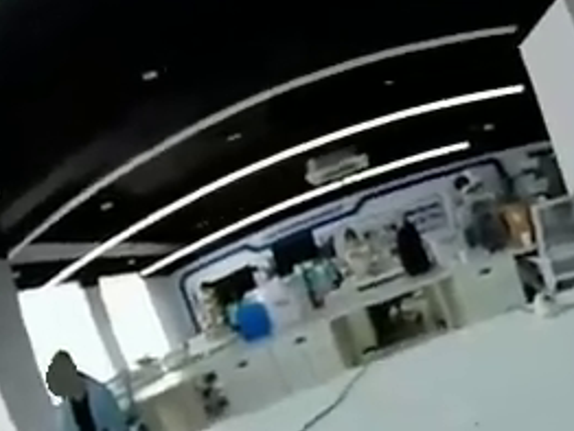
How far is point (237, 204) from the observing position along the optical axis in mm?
5326

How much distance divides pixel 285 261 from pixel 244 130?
5.161 ft

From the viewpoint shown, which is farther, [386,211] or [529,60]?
[386,211]

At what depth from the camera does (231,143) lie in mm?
4527

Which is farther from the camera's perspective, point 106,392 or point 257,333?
point 257,333

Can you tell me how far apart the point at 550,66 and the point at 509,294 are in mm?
1922

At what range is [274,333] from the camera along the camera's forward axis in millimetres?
3296

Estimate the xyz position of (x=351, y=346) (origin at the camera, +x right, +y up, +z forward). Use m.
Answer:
(0.443, -0.910, 3.105)

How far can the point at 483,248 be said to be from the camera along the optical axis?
10.234 feet

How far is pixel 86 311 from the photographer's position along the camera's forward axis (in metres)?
4.925

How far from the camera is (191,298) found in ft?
17.820

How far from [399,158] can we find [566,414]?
4.648m

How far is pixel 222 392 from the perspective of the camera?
274.8cm

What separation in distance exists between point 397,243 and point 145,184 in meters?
2.607

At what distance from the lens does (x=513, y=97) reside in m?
4.692

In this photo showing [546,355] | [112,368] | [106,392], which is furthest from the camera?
[112,368]

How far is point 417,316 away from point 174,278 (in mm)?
2964

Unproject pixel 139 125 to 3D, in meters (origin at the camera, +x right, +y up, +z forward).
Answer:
(-1.203, 0.760, 3.525)

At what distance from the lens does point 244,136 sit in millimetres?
4517

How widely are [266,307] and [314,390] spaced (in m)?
2.454

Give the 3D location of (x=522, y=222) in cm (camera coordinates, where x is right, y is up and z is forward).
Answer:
(154.3, 0.5, 282.0)

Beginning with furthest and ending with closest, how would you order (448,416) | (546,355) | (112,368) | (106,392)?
(112,368), (106,392), (546,355), (448,416)
